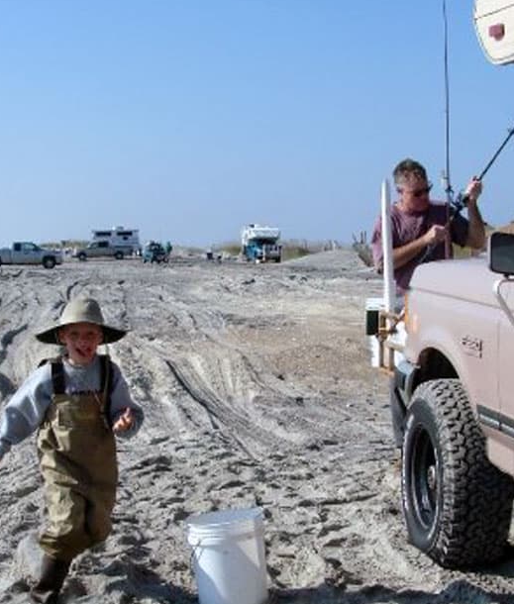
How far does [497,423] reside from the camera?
17.2ft

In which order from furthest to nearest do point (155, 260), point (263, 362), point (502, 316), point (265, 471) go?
1. point (155, 260)
2. point (263, 362)
3. point (265, 471)
4. point (502, 316)

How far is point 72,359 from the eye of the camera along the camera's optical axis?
18.4ft

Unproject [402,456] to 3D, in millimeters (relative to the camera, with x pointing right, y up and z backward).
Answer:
(804, -856, -6425)

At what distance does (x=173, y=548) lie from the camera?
21.1 ft

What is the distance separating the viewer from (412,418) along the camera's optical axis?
244 inches

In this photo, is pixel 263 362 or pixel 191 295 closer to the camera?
pixel 263 362

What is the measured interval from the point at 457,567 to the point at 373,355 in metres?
2.89

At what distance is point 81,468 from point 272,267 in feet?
162

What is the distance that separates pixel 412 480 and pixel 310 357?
9598 mm

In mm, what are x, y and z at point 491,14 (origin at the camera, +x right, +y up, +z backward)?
(1248, 1531, -6159)

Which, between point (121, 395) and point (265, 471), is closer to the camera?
point (121, 395)

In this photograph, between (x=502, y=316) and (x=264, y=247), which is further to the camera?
(x=264, y=247)

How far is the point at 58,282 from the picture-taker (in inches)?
1642

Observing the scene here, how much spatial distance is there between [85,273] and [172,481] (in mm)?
43582

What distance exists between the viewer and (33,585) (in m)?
5.56

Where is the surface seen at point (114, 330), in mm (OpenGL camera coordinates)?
(-713, -141, -5769)

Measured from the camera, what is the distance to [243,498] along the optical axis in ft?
24.7

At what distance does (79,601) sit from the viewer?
5411mm

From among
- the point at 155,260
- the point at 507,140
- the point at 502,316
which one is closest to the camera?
the point at 502,316

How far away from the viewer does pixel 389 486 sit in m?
7.65

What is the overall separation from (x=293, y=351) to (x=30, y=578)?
10.8 m

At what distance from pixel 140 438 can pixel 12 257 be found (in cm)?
6319
